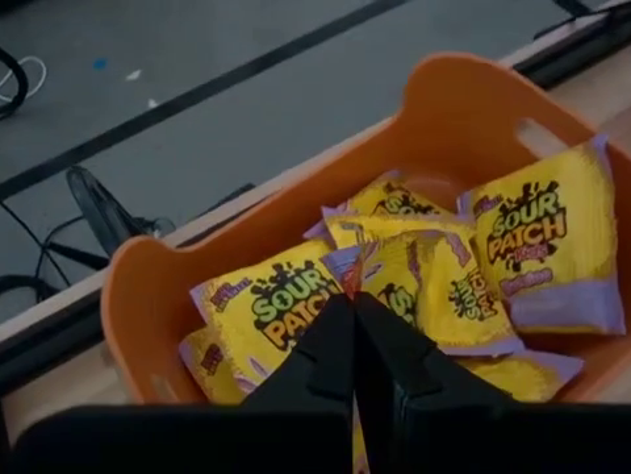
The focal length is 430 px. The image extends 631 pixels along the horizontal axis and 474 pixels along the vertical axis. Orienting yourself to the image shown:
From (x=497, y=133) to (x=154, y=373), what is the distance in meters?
0.190

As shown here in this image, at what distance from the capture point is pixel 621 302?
0.583ft

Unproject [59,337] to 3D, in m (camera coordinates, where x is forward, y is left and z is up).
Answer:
(0.222, 0.137, -0.054)

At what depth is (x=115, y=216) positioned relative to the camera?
22.4 cm

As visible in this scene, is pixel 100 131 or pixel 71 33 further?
pixel 71 33

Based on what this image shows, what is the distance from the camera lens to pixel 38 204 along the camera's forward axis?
4.255 ft

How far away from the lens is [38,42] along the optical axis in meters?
1.634

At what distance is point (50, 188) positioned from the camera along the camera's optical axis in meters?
1.322

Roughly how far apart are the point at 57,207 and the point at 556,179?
1.430m

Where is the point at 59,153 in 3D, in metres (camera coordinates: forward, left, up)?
(1.382, 0.848, 0.276)

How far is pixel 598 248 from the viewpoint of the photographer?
0.166 metres

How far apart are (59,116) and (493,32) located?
1.545m

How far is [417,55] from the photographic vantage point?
4.832 feet

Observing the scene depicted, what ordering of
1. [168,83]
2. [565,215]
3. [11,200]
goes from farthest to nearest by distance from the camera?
[168,83], [11,200], [565,215]

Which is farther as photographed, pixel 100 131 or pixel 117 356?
pixel 100 131

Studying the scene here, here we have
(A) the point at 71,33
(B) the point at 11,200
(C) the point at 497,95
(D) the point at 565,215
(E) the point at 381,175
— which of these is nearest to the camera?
(D) the point at 565,215

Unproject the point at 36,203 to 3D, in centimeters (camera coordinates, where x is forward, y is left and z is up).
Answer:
(130.0, 87.4, 10.4)

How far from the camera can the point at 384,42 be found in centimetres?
150.9

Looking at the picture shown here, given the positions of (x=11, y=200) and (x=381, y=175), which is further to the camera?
(x=11, y=200)

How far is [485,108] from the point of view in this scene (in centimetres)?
20.8

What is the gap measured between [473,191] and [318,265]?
82 mm

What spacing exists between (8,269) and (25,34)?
1.043 metres

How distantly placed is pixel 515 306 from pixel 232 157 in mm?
1232
